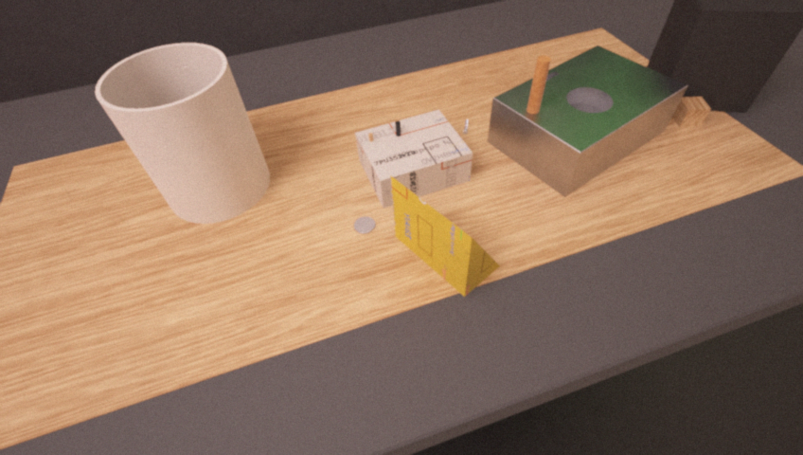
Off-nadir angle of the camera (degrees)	40 degrees
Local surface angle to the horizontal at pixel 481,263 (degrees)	90 degrees
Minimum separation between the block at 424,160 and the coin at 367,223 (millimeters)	15 millimeters
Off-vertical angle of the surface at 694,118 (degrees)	0 degrees
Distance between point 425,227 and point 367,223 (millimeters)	74 millimeters
